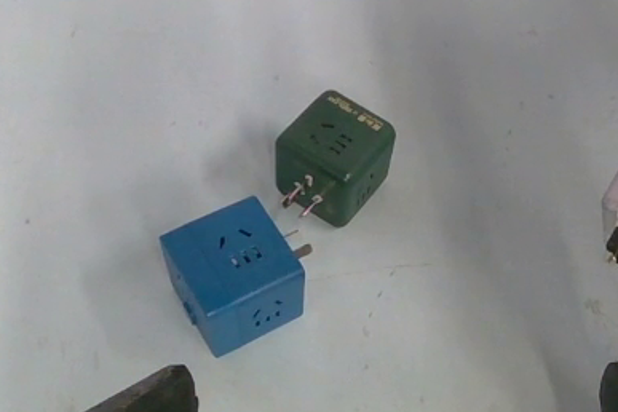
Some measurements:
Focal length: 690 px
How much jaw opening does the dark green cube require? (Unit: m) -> ~0.067 meters
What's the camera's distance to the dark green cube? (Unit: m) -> ~0.418 meters
